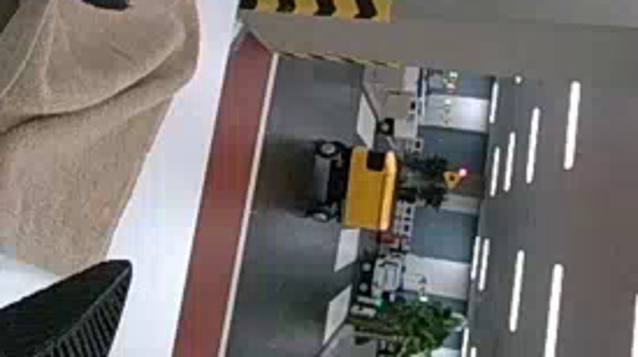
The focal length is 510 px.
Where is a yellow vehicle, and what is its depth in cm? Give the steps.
Location: (353, 186)
Endpoints: (350, 225), (358, 146)
Size in pixels = sqrt((358 - 350)^2 + (225 - 146)^2) = 79 px
Physical size ≈ 72.1 cm
Depth = focal length * physical size / size in pixels = 510 * 72.1 / 79 = 465.5 cm
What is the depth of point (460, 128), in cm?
1265.7
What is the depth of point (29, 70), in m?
0.324
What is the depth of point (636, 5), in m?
2.013
